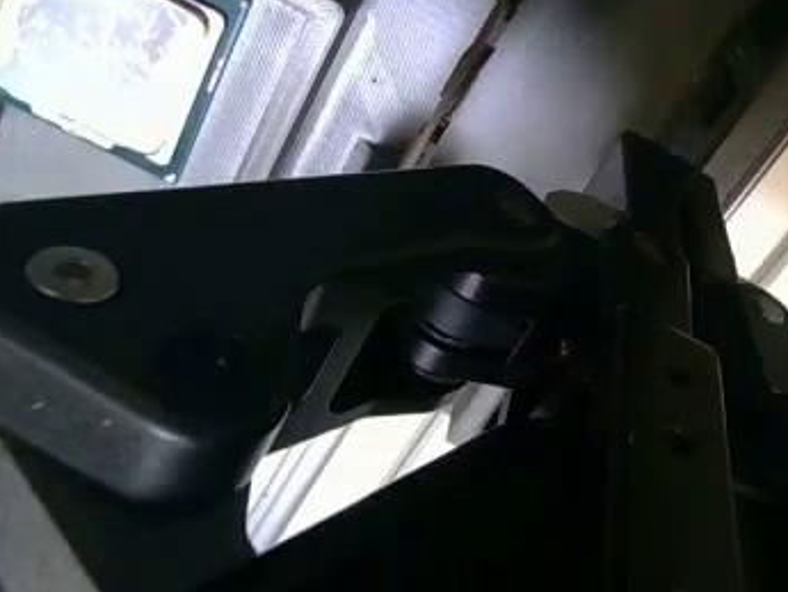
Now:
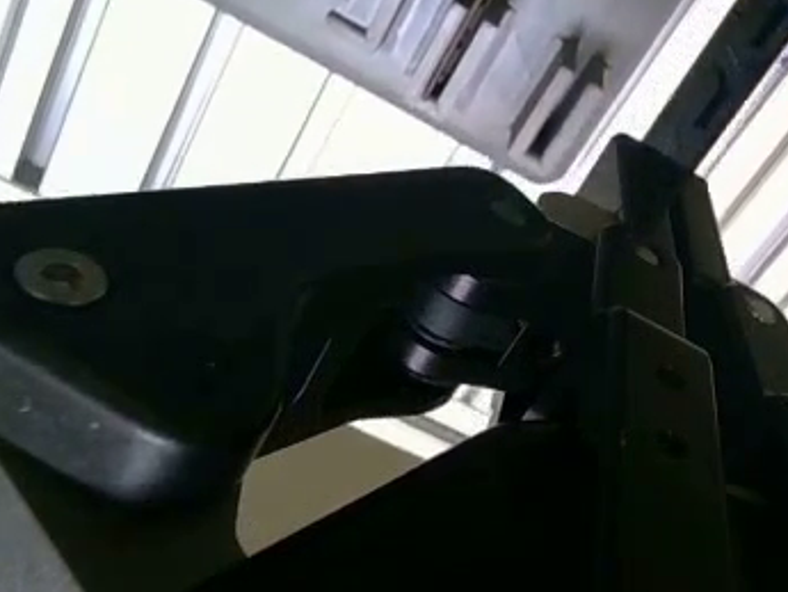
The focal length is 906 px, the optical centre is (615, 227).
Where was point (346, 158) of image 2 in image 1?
hidden
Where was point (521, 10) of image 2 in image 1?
hidden
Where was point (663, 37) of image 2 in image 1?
hidden
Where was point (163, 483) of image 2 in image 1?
on the gripper
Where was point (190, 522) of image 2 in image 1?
on the gripper
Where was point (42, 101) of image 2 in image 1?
out of view
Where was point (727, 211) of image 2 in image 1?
out of view
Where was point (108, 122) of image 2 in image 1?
out of view
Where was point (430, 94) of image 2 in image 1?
hidden
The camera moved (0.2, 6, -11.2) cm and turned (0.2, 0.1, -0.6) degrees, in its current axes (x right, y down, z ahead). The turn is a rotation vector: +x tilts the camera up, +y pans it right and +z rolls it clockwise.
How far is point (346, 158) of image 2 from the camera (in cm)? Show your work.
Match in image 1: hidden, so can't triangulate
Depth by eye ≈ 31.2 cm
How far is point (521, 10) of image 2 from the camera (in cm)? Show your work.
Match in image 1: hidden, so can't triangulate
Depth by eye ≈ 27.7 cm
